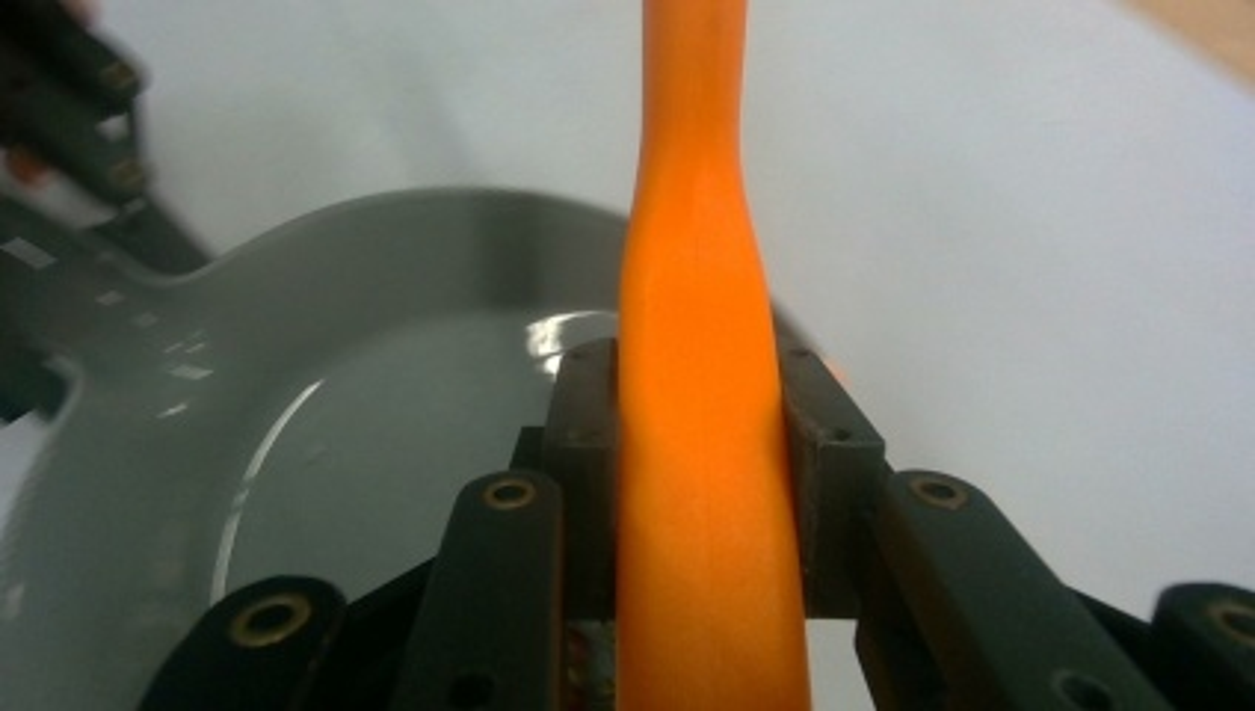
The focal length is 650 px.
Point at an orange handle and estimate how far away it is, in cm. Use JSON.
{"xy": [711, 632], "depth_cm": 7.2}
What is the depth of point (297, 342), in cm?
19.3
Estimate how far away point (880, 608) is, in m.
0.073
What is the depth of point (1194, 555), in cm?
16.8
